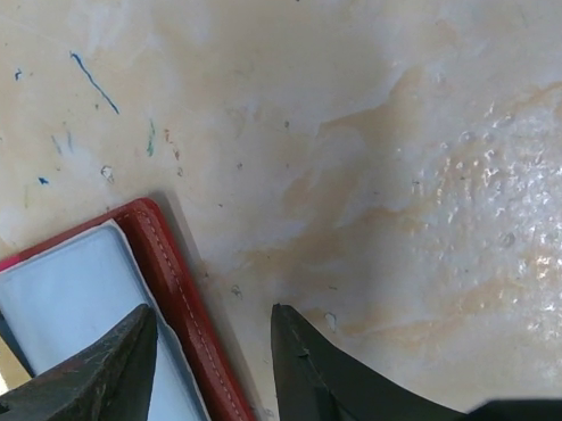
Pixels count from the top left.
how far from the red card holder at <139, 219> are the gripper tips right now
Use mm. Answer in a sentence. The Euclidean distance from the gripper fingertips to the red card holder at <139, 219> is 39mm.
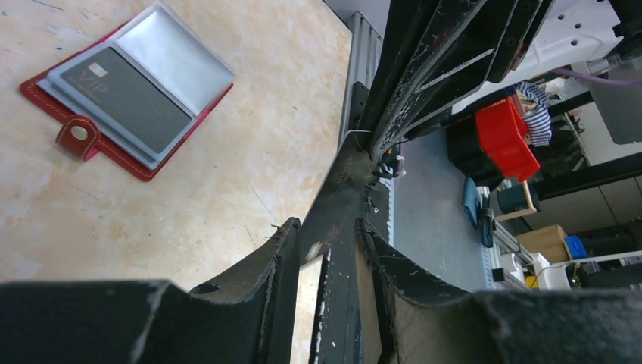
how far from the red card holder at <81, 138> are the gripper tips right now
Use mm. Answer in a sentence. The Euclidean distance from the gripper fingertips to the red card holder at <81, 138> is 182mm.
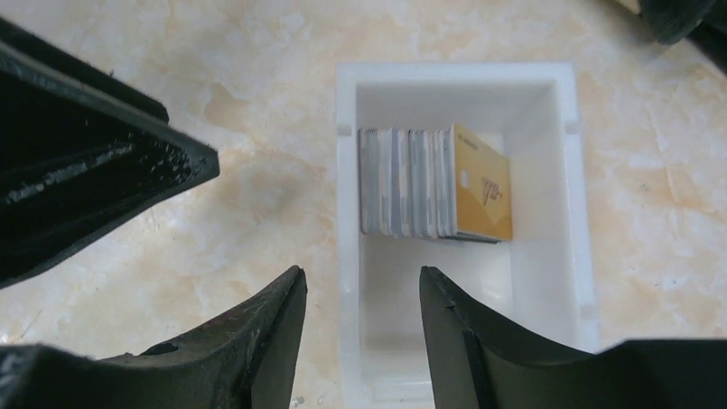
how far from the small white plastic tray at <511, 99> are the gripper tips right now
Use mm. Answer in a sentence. The Euclidean distance from the gripper fingertips to the small white plastic tray at <511, 99> is 130mm.
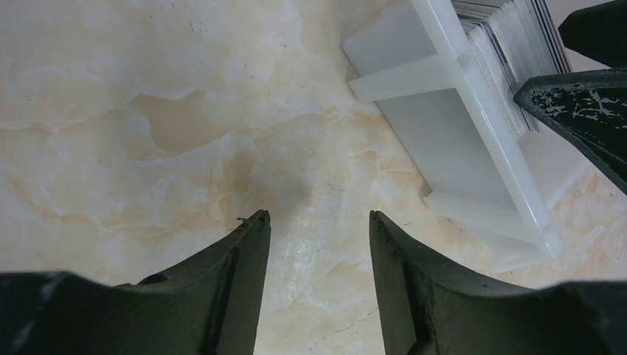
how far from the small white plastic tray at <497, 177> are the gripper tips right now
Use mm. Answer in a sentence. The Euclidean distance from the gripper fingertips to the small white plastic tray at <497, 177> is 84mm.
